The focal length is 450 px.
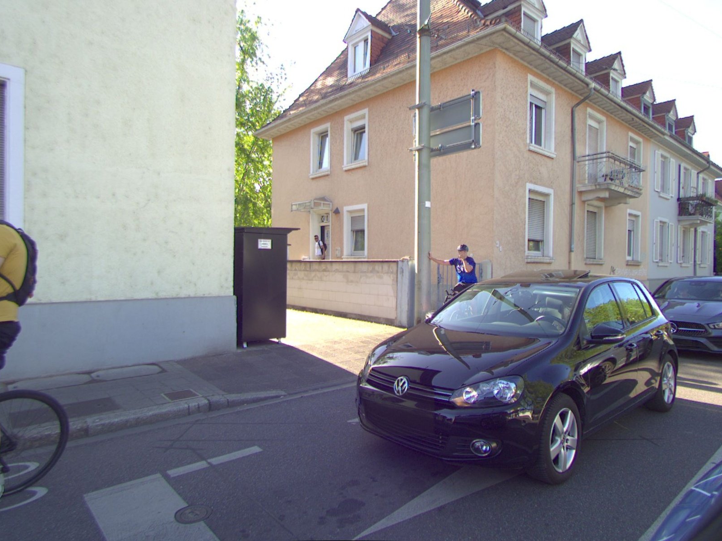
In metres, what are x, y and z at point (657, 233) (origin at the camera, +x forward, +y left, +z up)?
(21.29, -13.76, 1.66)

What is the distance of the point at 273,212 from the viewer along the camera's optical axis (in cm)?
2079

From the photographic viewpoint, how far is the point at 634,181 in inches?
650

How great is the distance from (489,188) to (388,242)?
160 inches

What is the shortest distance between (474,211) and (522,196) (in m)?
1.65

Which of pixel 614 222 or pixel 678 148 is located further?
pixel 678 148

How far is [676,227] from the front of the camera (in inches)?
911

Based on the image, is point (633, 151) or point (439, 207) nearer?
point (439, 207)

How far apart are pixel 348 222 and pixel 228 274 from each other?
33.0 feet

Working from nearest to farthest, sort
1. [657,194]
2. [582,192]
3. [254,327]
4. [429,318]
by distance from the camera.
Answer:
[429,318] < [254,327] < [582,192] < [657,194]

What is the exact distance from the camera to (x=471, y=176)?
12774mm

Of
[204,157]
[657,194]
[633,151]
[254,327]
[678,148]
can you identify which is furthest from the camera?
[678,148]

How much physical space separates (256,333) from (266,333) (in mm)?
201

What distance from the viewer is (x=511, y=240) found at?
1280 cm

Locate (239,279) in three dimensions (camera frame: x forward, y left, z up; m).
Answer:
(7.48, 2.05, -0.15)

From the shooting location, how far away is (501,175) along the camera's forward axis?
12.4 meters

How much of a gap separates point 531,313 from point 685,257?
2442cm

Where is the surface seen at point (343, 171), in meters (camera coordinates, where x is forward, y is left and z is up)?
(16.95, 0.68, 3.60)

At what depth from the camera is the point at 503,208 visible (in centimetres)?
1247

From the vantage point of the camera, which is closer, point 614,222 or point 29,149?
point 29,149

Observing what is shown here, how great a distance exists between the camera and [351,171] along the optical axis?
16.6 metres

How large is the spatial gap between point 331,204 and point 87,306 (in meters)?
12.3

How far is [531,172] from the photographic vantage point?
1348cm
